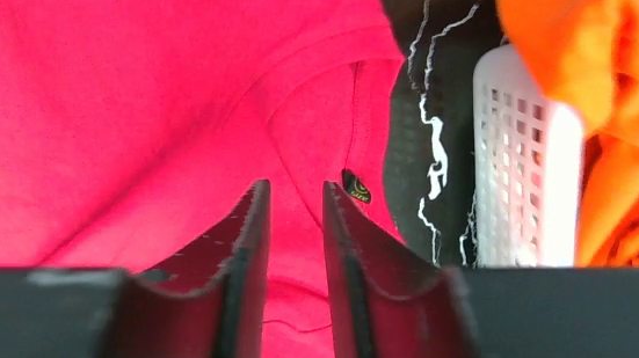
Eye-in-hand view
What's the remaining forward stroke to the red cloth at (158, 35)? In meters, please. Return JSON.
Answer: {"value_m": 0.094}
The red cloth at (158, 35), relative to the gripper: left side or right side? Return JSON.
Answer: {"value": "left"}
